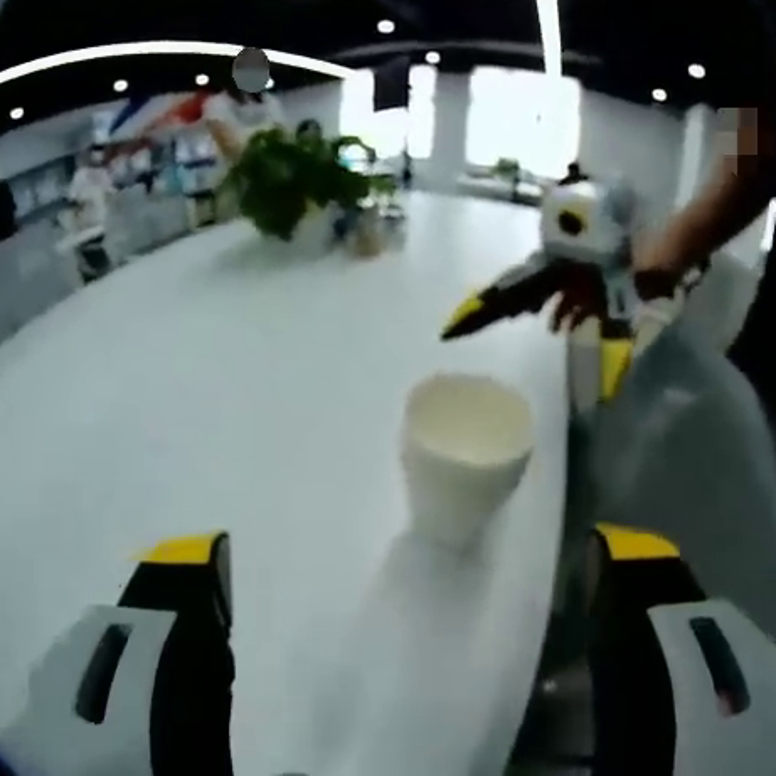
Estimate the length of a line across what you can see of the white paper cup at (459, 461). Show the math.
Real size ≈ 6.4 cm
Edge pixels: (403, 461), (527, 461)
Size in the image = 527 - 403 = 124 px
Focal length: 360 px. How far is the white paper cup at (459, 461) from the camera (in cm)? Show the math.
Depth = focal length × real size / size in the image = 360 × 6.4 / 124 = 18.6 cm
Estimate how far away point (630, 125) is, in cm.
322.6
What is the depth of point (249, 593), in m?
0.196
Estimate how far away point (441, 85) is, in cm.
391.1
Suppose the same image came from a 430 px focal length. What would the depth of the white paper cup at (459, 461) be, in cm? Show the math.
Depth = focal length × real size / size in the image = 430 × 6.4 / 124 = 22.2 cm
